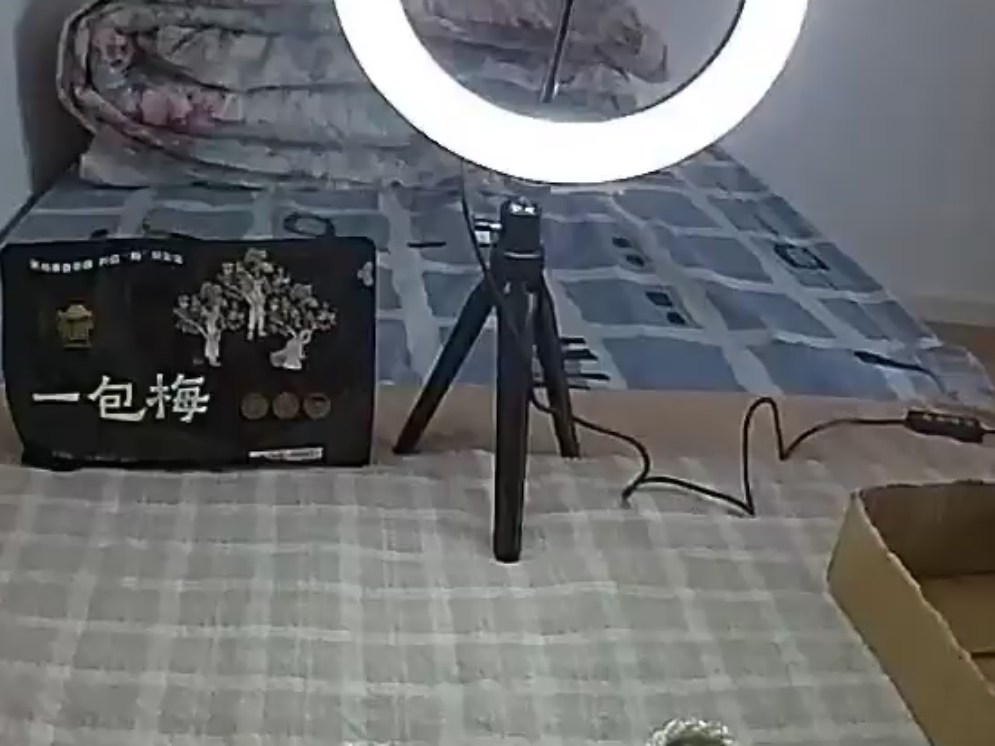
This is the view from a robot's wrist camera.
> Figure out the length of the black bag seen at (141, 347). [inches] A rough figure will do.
9
